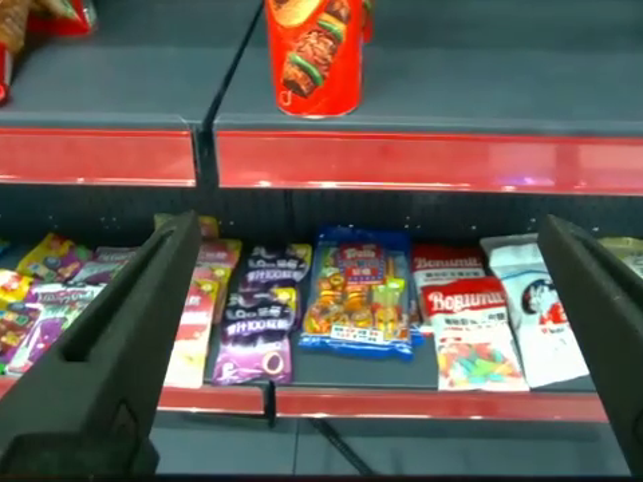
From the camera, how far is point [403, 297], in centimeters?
Maybe 68.0 cm.

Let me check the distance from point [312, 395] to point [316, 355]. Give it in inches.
The distance is about 2.2 in.

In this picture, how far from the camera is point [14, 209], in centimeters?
About 82.0 cm.

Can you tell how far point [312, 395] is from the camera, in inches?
It's 24.2 in away.

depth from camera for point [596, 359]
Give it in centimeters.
It's 9.9 cm away.

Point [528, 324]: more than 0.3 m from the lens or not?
Yes.

